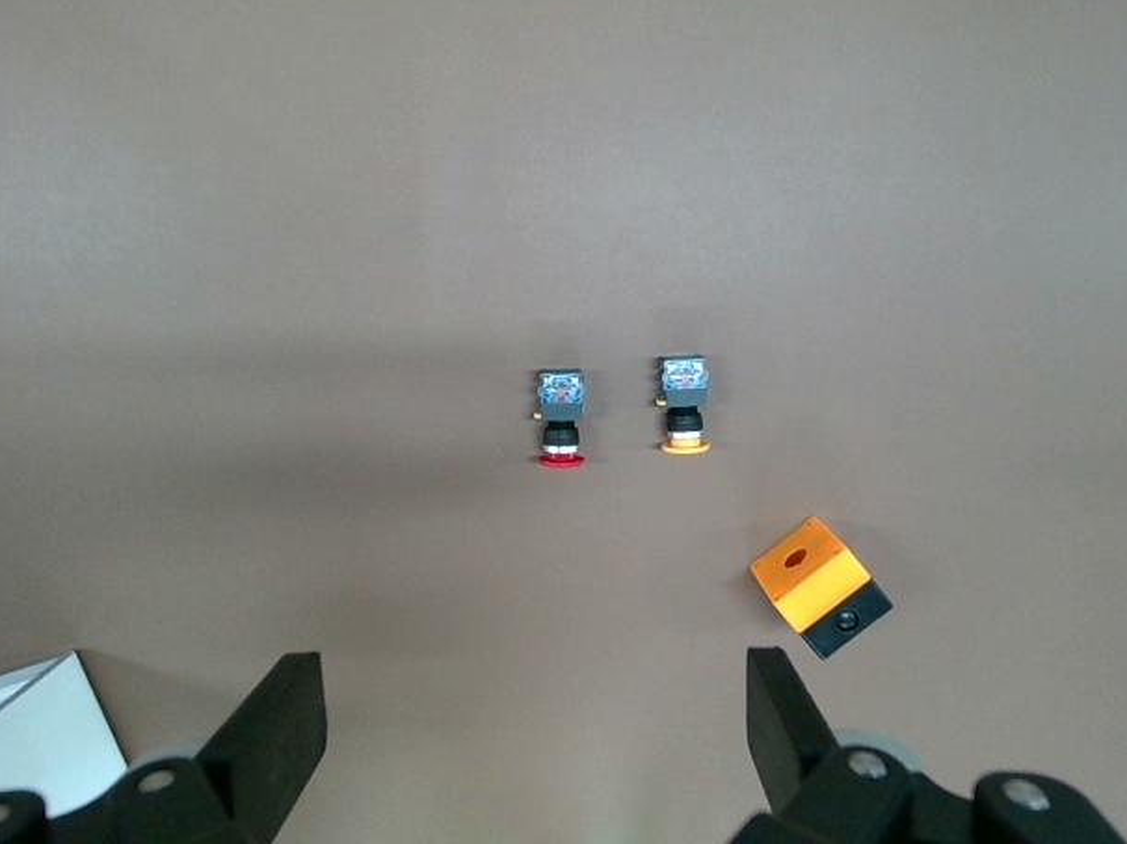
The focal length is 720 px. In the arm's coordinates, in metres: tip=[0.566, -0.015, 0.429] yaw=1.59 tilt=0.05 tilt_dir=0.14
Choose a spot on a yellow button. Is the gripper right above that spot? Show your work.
Yellow button: pixel (685, 408)
Spot straight below the gripper: (560, 392)
Offset right in the image ≈ 0.099 m
Offset up in the image ≈ -0.015 m
Image right, in the arm's axes = (cos(yaw), sin(yaw)) = (cos(1.59), sin(1.59)) = (-0.019, 1.000)
Image up, in the arm's axes = (-sin(yaw), cos(yaw)) = (-1.000, -0.019)
Move = offset right × image right + offset up × image up = 0.099 × (-0.019, 1.000) + (-0.015) × (-1.000, -0.019) = (0.013, 0.099) m
Target = tip + move = (0.566, -0.015) + (0.013, 0.099) = (0.579, 0.084) m
Distance to move = √(0.013² + 0.099²) = 0.100 m
Lined up (within 0.02 m)? 0.100 ≥ 0.02, so no
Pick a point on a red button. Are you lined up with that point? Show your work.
Red button: pixel (562, 415)
Spot straight below the gripper: (560, 392)
Offset right in the image ≈ 0.002 m
Offset up in the image ≈ -0.018 m
Image right, in the arm's axes = (cos(yaw), sin(yaw)) = (cos(1.59), sin(1.59)) = (-0.019, 1.000)
Image up, in the arm's axes = (-sin(yaw), cos(yaw)) = (-1.000, -0.019)
Move = offset right × image right + offset up × image up = 0.002 × (-0.019, 1.000) + (-0.018) × (-1.000, -0.019) = (0.018, 0.002) m
Target = tip + move = (0.566, -0.015) + (0.018, 0.002) = (0.584, -0.013) m
Distance to move = √(0.018² + 0.002²) = 0.018 m
Lined up (within 0.02 m)? 0.018 < 0.02, so yes
